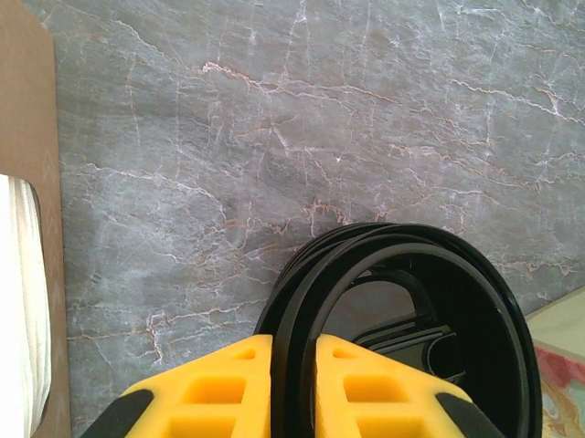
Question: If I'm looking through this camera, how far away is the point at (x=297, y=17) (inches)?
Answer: 6.7

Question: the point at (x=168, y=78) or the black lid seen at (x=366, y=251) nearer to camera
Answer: black lid seen at (x=366, y=251)

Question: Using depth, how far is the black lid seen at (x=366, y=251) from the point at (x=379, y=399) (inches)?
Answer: 1.7

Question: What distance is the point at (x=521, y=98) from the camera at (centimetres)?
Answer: 20.0

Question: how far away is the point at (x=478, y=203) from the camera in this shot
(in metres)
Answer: 0.193

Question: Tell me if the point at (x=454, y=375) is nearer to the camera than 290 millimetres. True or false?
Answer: True.

